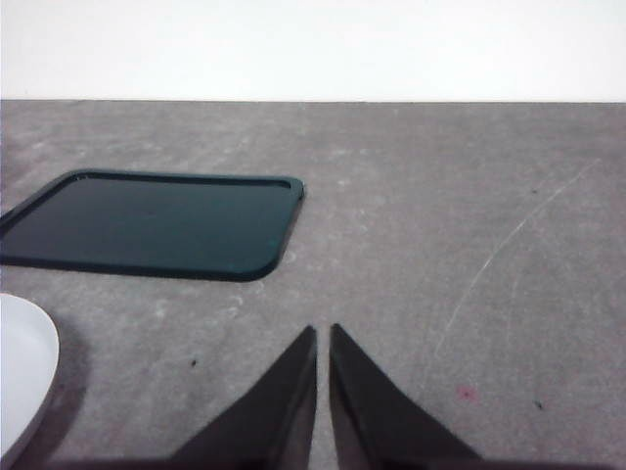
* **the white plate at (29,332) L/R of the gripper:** Left
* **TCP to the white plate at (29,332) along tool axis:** 137 millimetres
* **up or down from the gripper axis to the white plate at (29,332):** Down
